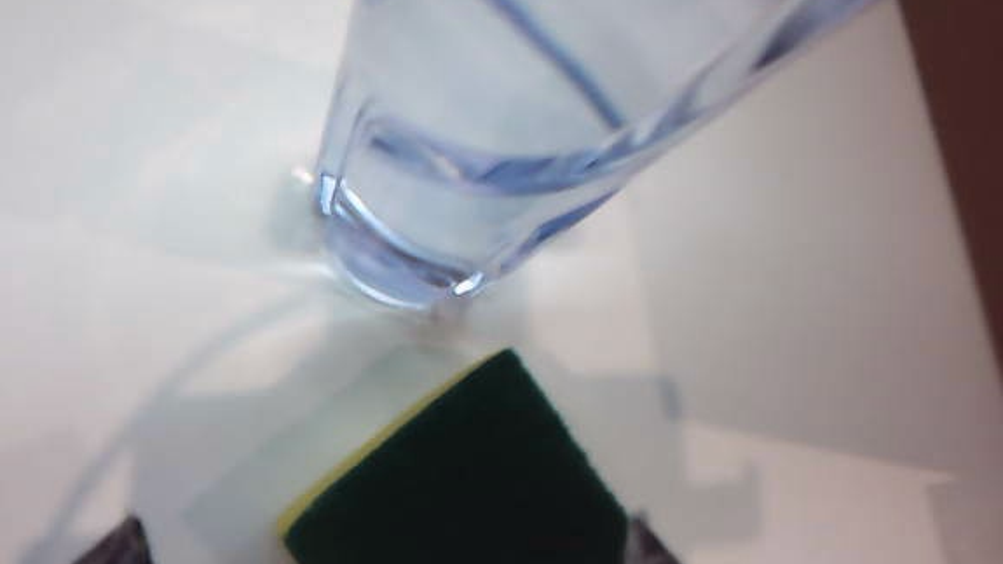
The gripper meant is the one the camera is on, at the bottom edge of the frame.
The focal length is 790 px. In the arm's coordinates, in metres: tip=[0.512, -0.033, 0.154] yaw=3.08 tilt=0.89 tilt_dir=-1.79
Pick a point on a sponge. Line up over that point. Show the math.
Sponge: at (470, 529)
Spot straight below the gripper: (336, 543)
Gap right in the image ≈ 0.030 m
Gap up in the image ≈ 0.004 m
Image right, in the arm's axes = (cos(yaw), sin(yaw)) = (cos(3.08), sin(3.08)) = (-0.998, 0.062)
Image up, in the arm's axes = (-sin(yaw), cos(yaw)) = (-0.062, -0.998)
Move = gap right × image right + gap up × image up = 0.030 × (-0.998, 0.062) + 0.004 × (-0.062, -0.998) = (-0.030, -0.002) m
Target = tip + move = (0.512, -0.033) + (-0.030, -0.002) = (0.482, -0.035) m
Length of the move = √((-0.030)² + (-0.002)²) = 0.030 m
Lined up before the move (within 0.02 m)? 0.030 ≥ 0.02, so no
